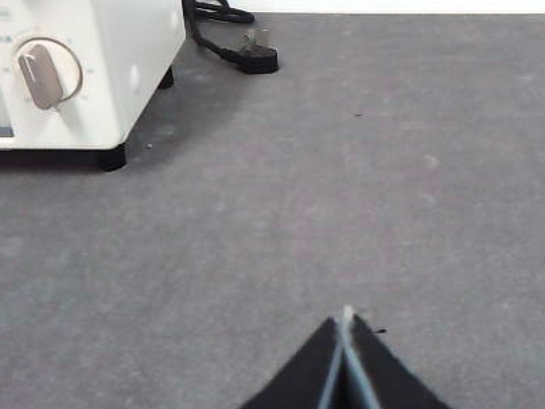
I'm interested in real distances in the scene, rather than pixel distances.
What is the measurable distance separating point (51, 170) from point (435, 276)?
26.4 cm

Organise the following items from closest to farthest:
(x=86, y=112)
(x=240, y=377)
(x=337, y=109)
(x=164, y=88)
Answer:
(x=240, y=377)
(x=86, y=112)
(x=337, y=109)
(x=164, y=88)

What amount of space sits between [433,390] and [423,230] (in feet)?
0.388

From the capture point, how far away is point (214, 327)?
0.968 feet

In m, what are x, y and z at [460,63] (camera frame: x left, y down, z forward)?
(-0.184, -0.138, 0.580)

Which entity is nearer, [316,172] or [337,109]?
[316,172]

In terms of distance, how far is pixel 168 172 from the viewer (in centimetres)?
41.9

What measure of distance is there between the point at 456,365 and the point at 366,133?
23.2cm

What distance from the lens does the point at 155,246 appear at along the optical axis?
1.152 ft

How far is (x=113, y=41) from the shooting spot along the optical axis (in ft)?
1.234

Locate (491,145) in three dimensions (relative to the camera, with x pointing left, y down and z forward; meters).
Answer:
(-0.162, -0.044, 0.436)

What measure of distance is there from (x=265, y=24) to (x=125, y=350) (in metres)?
0.484

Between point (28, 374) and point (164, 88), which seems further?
point (164, 88)

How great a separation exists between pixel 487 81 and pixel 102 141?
0.342 meters

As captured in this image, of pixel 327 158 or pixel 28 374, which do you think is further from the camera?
pixel 327 158

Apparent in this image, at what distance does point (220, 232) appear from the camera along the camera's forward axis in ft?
1.181

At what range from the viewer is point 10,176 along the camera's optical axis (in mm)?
420

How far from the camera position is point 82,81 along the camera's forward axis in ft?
1.210

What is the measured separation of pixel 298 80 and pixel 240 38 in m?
0.125

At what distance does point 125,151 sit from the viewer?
44.6cm

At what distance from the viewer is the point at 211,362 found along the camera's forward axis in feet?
0.910

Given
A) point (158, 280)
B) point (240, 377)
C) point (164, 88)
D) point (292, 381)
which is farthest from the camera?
point (164, 88)

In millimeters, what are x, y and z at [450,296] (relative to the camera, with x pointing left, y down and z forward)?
(-91, 48, 304)
